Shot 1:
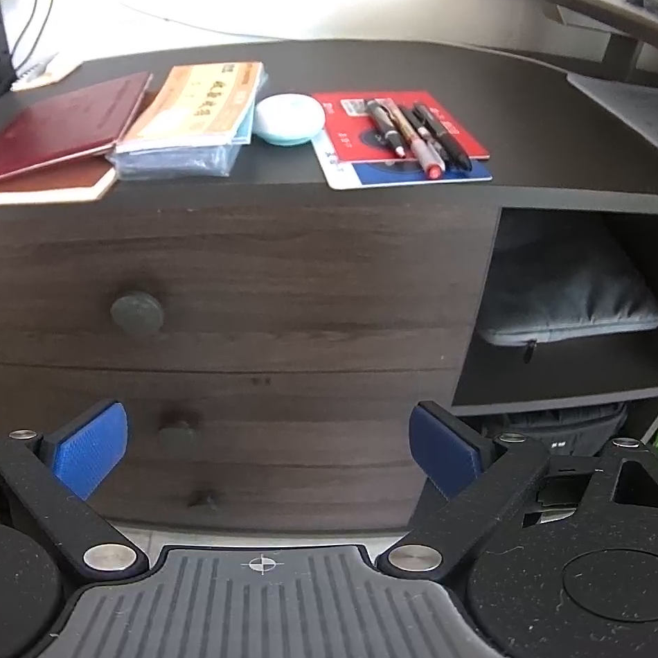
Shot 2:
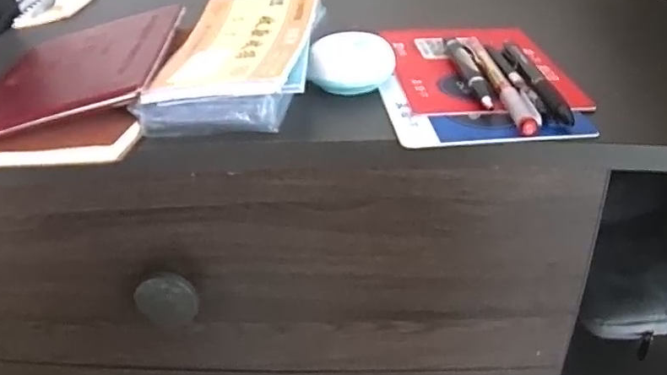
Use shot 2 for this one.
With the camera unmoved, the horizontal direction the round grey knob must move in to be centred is right.
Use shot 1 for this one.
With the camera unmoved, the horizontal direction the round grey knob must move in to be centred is right.
